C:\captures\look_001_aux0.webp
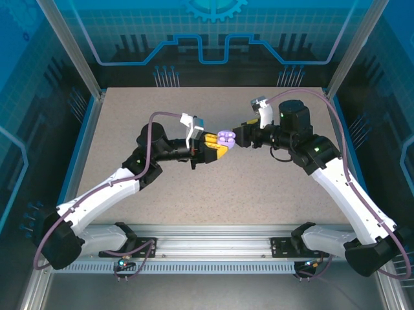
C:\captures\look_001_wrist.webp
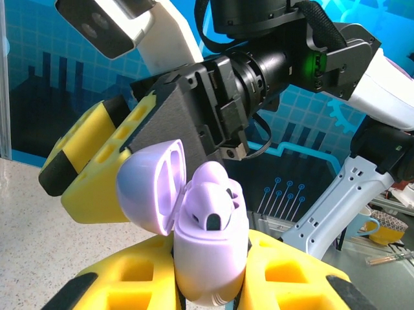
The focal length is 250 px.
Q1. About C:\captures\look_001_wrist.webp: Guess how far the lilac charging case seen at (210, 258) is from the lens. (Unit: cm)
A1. 6.0 centimetres.

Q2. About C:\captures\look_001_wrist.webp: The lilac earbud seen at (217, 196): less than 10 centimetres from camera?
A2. Yes.

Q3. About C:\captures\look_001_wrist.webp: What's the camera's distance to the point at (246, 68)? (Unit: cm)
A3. 17.8 centimetres.

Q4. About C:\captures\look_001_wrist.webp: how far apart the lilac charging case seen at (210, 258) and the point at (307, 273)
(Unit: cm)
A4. 2.6 centimetres.

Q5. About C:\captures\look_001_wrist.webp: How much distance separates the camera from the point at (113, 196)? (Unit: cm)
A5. 10.2 centimetres.

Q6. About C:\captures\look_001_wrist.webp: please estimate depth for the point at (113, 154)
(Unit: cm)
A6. 10.1 centimetres.

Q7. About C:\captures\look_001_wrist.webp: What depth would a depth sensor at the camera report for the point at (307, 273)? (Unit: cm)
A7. 6.4 centimetres.

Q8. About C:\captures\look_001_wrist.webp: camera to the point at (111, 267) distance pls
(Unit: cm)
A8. 6.5 centimetres.

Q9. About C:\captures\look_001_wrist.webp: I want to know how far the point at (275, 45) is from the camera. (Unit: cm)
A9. 20.4 centimetres.

